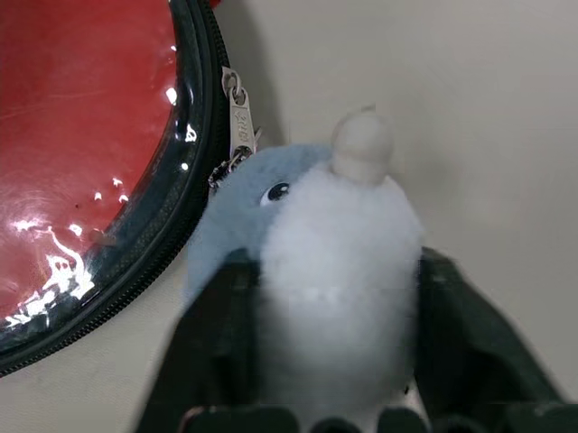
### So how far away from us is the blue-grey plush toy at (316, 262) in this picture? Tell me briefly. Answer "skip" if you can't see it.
Looks like 7.2 cm.

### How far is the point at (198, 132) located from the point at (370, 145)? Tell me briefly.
Best guess: 7.2 cm.

